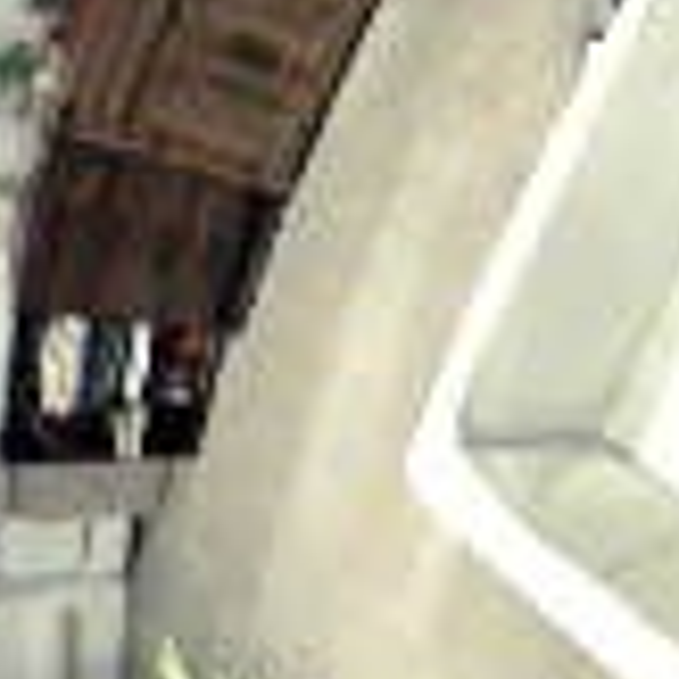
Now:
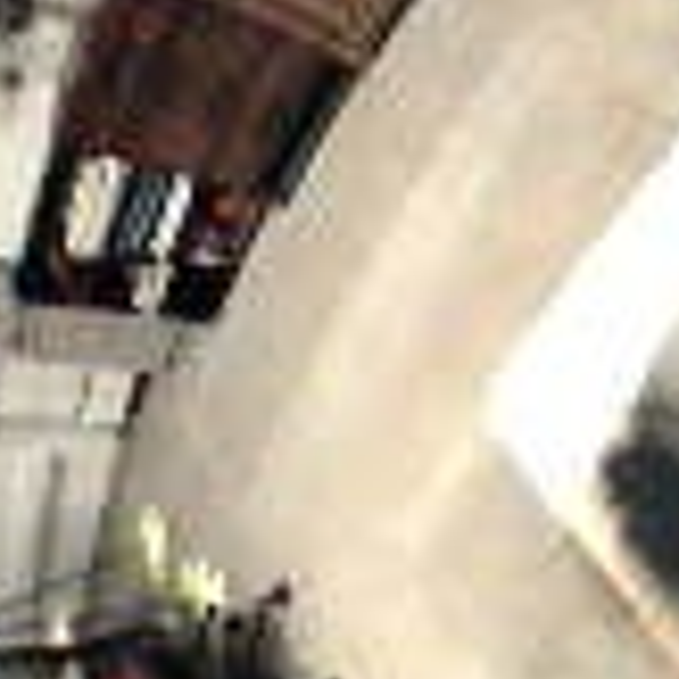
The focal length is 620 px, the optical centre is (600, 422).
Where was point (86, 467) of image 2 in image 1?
[98, 614]
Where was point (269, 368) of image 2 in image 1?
[253, 490]
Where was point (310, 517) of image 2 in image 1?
[318, 623]
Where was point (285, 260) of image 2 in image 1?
[250, 385]
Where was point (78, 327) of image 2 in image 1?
[68, 480]
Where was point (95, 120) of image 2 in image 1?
[49, 282]
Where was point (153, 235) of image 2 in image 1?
[122, 383]
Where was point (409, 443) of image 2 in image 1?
[394, 532]
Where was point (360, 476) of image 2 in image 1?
[355, 573]
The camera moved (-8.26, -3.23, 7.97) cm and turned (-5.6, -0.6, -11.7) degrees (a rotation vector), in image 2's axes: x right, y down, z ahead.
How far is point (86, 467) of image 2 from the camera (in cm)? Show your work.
Match in image 1: (98, 614)
Lens distortion: too large to triangulate
Estimated depth ≈ 252.6 cm
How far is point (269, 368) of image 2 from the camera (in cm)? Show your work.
Match in image 1: (253, 490)
Lens distortion: too large to triangulate
Estimated depth ≈ 201.6 cm
